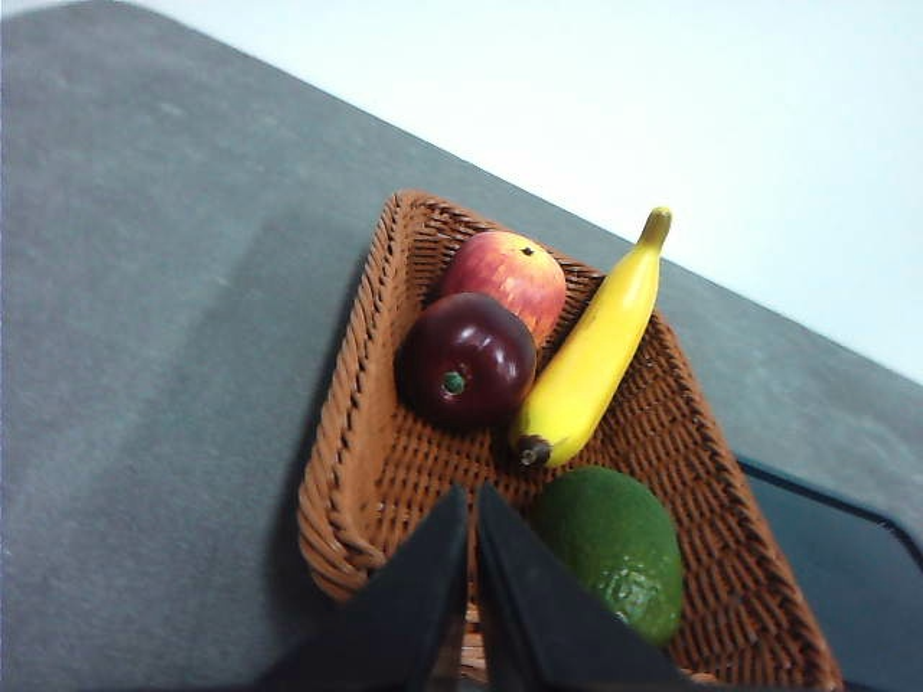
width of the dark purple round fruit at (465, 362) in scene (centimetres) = 6.2
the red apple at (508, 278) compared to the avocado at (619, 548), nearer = avocado
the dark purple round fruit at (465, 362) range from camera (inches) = 11.5
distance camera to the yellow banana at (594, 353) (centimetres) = 35.3
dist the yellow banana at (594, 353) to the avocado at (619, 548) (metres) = 0.138
